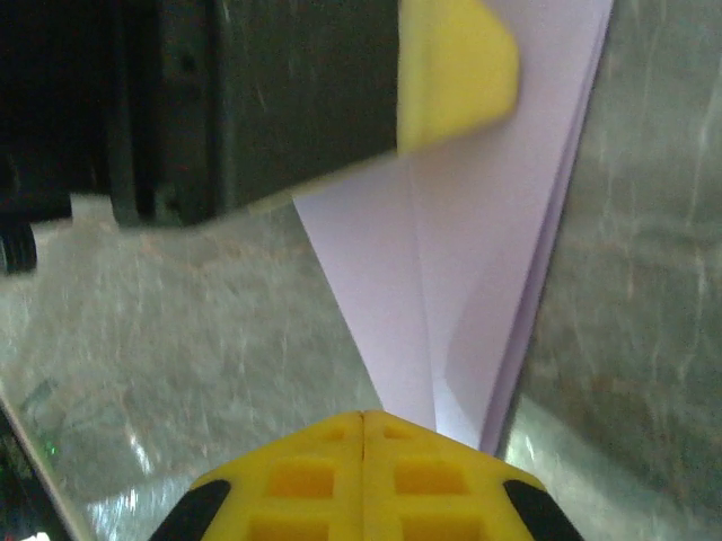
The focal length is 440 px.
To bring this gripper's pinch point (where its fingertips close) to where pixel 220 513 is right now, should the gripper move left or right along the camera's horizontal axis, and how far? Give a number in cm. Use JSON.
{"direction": "left", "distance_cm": 1.9}

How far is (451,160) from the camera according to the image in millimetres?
116

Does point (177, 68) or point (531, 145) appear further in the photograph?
point (531, 145)

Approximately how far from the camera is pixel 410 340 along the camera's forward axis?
126 millimetres

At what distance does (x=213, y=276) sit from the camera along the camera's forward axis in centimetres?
17.8

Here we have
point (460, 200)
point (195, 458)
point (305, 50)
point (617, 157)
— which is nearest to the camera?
point (305, 50)

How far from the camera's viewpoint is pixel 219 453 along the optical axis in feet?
0.592

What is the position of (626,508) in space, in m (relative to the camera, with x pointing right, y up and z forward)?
(0.057, -0.053, 0.095)

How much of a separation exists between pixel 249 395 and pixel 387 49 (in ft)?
0.445

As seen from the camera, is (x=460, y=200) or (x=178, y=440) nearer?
(x=460, y=200)

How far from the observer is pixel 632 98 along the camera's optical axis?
3.62 inches

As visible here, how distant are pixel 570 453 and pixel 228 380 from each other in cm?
12.6

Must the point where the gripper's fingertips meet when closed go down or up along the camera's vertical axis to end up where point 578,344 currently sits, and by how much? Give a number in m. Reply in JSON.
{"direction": "up", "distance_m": 0.018}

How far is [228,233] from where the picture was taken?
0.563 feet

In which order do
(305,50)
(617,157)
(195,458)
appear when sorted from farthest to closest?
(195,458) → (617,157) → (305,50)

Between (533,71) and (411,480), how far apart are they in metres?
0.093

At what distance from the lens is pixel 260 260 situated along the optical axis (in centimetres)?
16.2

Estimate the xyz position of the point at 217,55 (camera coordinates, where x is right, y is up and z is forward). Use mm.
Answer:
(-25, 36, 74)

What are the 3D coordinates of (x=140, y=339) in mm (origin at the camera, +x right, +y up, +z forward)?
(-110, -36, 214)

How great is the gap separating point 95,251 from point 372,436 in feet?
0.735

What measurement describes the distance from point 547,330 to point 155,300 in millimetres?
174

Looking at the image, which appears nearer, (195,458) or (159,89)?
(159,89)

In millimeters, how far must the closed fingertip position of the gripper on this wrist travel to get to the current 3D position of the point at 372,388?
41

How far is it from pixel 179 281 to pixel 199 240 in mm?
23

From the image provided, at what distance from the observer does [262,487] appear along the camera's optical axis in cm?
6.4

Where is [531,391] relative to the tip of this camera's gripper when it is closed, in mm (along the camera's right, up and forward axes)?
(40, 5, 13)

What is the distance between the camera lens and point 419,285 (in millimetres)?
123
